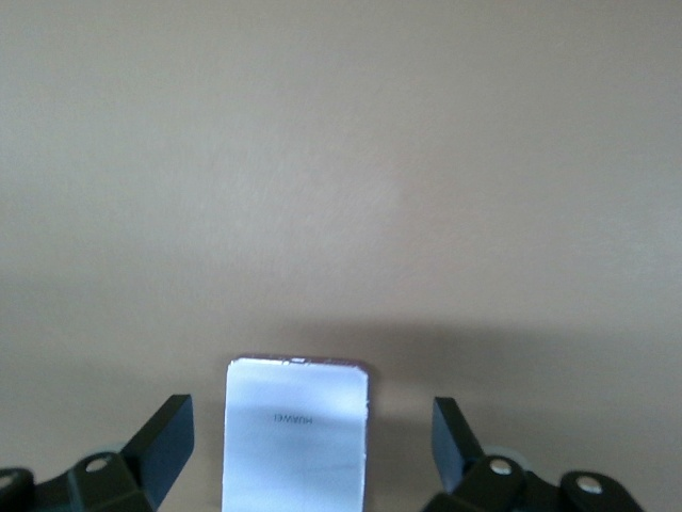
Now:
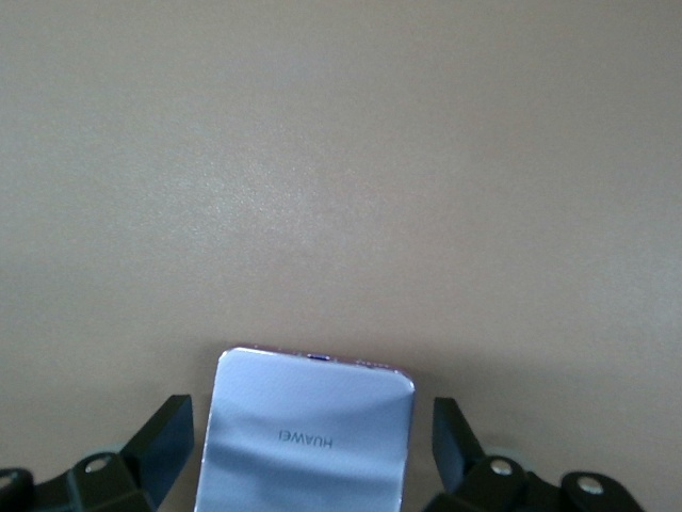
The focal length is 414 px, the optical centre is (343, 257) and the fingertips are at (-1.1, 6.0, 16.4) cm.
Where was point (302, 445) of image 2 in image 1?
[291, 424]
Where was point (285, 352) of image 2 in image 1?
[273, 358]
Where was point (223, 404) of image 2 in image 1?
[234, 397]
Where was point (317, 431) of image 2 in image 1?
[300, 413]
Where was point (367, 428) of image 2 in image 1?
[335, 408]
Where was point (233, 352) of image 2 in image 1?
[237, 362]
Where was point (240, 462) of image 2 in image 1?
[250, 437]
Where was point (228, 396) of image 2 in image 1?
[237, 392]
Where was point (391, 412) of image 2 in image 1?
[352, 396]
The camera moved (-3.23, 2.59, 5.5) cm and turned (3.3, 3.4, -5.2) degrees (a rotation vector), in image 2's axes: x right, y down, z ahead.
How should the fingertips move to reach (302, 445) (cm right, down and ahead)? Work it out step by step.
Match in image 1: (291, 424)
Lens distortion: small
Without the rotation = (291, 424) rotated by (-3.3, -3.4, 5.2) degrees = (248, 448)
Disparity in x = 248 - 302 = -54 px
Pixels from centre = 248 - 343 = -95 px
Depth = (focal length * move right - pixels from centre * move ahead) / disparity = (414 * (-3.23) - (-95) * 5.5) / (-54) = (-1337.22 - (-522.5)) / (-54) = -814.72 / (-54) = 15.1 cm
Right of the camera = (x - centre x) * depth / focal length = (302 - 343) * 15.1 / 414 = -1.5 cm
Down from the camera = (y - centre y) * depth / focal length = (445 - 257) * 15.1 / 414 = 6.9 cm
Offset = (right, down, depth) - fingertips = (-1.5, 6.9, 15.1) - (-1.1, 6.0, 16.4) = (-0.4, 0.9, -1.3) cm
Between the fingers? yes
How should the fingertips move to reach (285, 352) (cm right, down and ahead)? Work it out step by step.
Match in image 1: (273, 358)
Lens distortion: small
Without the rotation = (273, 358) rotated by (-3.3, -3.4, 5.2) degrees = (236, 377)
Disparity in x = 236 - 285 = -49 px
Pixels from centre = 236 - 343 = -107 px
Depth = (focal length * move right - pixels from centre * move ahead) / disparity = (414 * (-3.23) - (-107) * 5.5) / (-49) = (-1337.22 - (-588.5)) / (-49) = -748.72 / (-49) = 15.3 cm
Right of the camera = (x - centre x) * depth / focal length = (285 - 343) * 15.3 / 414 = -2.1 cm
Down from the camera = (y - centre y) * depth / focal length = (352 - 257) * 15.3 / 414 = 3.5 cm
Offset = (right, down, depth) - fingertips = (-2.1, 3.5, 15.3) - (-1.1, 6.0, 16.4) = (-1.0, -2.5, -1.1) cm
Between the fingers? no
